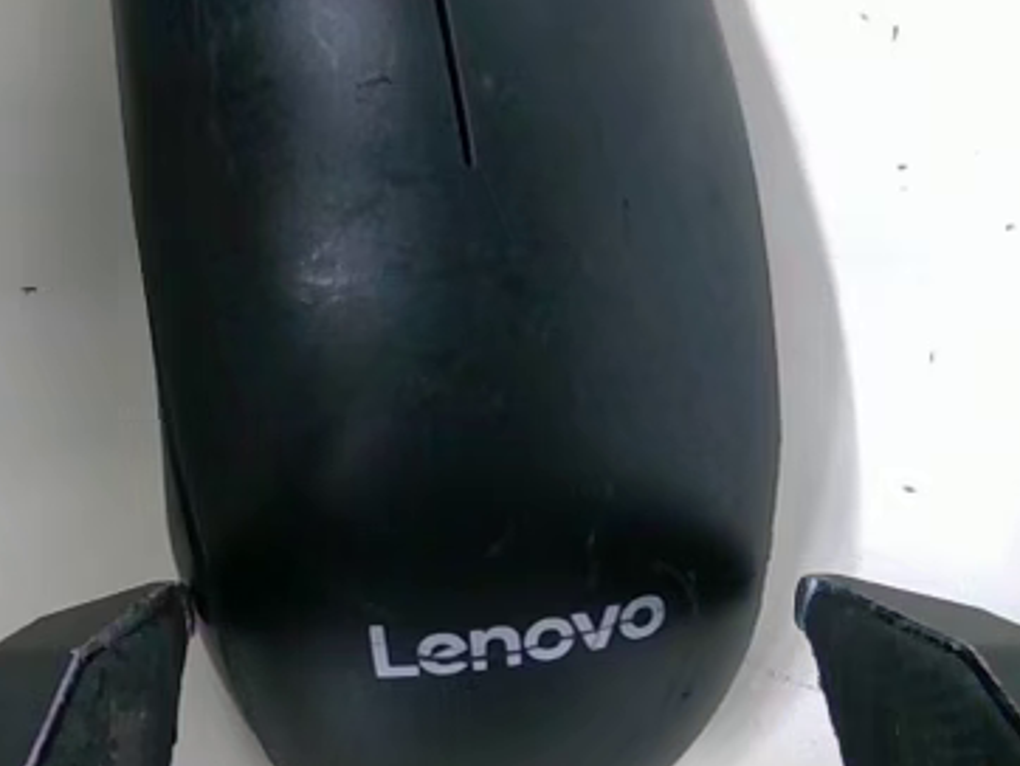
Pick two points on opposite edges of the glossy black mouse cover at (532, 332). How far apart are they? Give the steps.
True size ≈ 5.8 cm
Edges: (159, 376), (767, 306)
Size in pixels = sqrt((767 - 159)^2 + (376 - 306)^2) = 612 px
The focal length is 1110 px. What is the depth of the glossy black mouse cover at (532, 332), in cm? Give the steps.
Depth = focal length * true size / size in pixels = 1110 * 5.8 / 612 = 10.5 cm
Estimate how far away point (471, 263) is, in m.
0.096
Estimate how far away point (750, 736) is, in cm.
11.9
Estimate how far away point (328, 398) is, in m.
0.095
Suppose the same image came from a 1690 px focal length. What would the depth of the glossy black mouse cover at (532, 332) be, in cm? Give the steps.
Depth = focal length * true size / size in pixels = 1690 * 5.8 / 612 = 16.0 cm
